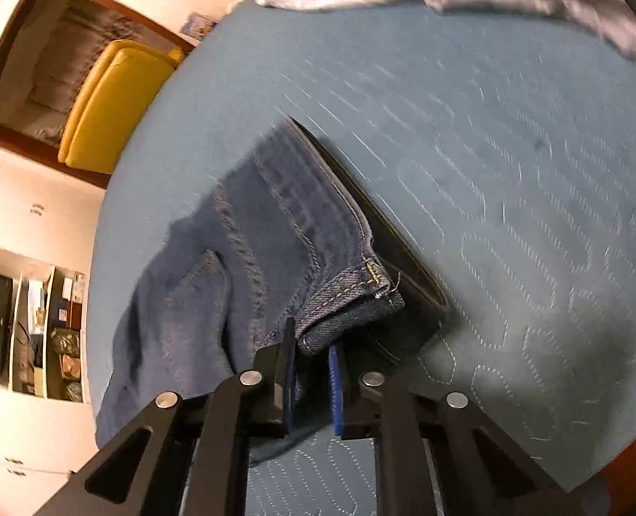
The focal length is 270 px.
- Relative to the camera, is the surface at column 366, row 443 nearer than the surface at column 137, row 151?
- yes
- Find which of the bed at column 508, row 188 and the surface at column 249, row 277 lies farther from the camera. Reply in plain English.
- Between the bed at column 508, row 188 and the surface at column 249, row 277, the more distant from the lens is the surface at column 249, row 277.
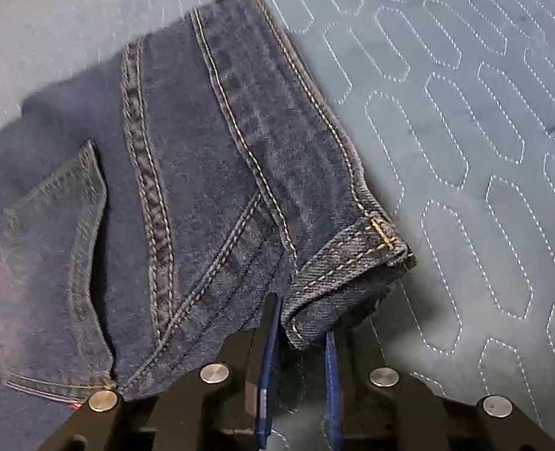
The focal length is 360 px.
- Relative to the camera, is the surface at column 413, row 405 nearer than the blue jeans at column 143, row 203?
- yes
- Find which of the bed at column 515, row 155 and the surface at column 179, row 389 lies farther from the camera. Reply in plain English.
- Between the bed at column 515, row 155 and the surface at column 179, row 389, the more distant from the lens is the bed at column 515, row 155.
